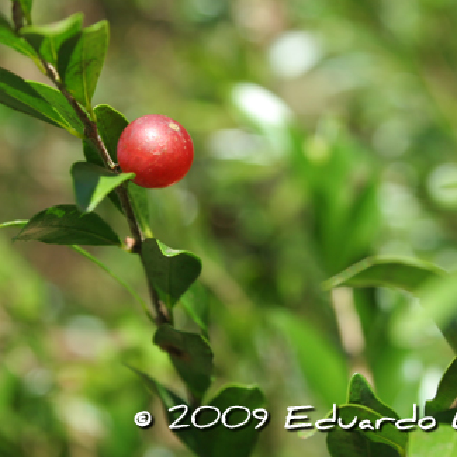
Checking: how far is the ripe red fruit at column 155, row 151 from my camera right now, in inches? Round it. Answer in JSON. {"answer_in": 4}
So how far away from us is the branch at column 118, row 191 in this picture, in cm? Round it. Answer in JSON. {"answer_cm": 10}
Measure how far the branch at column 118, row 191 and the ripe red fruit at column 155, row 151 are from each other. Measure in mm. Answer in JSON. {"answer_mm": 7}
